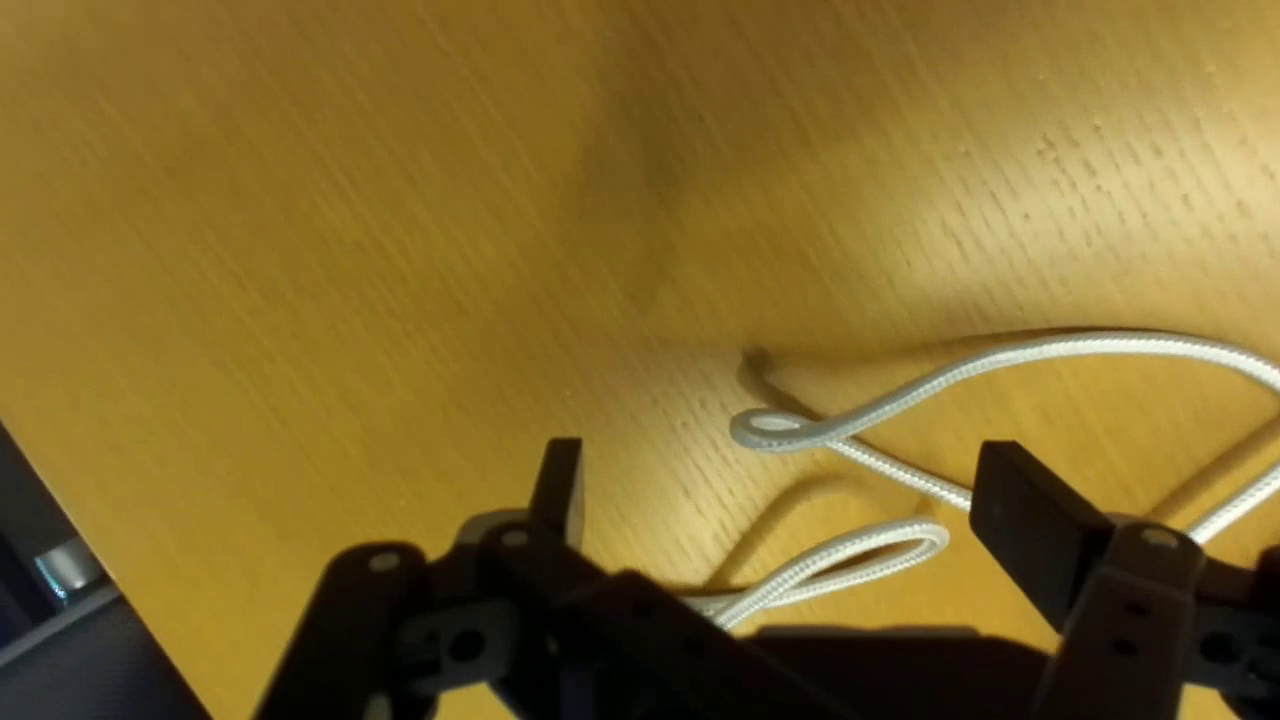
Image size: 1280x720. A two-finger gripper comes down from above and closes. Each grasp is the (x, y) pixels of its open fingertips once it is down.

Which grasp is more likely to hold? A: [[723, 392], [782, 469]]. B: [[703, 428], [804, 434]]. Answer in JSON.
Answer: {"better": "A", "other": "finger_hits_object"}

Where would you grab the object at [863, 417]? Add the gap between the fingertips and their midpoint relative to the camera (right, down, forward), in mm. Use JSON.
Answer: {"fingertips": [[806, 333], [850, 493]], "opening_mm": 52, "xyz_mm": [55, 15, 219]}

